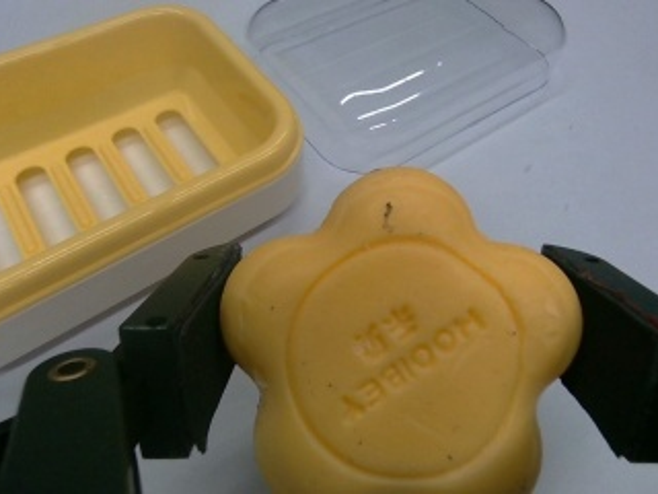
Does the camera see point (262, 235) from a shorter distance than point (89, 377)? no
Does the camera see point (25, 285) from a shorter distance than point (190, 299)? no
Does the camera see point (480, 95) from a shorter distance than point (463, 425)? no
Please tell me the depth of point (23, 361) as seen from the camera. I need it in centimetres. ~13.6 centimeters
Compute the norm of the vector from point (480, 95) to point (89, 377). I need it in centimetres. ~19.5 centimeters
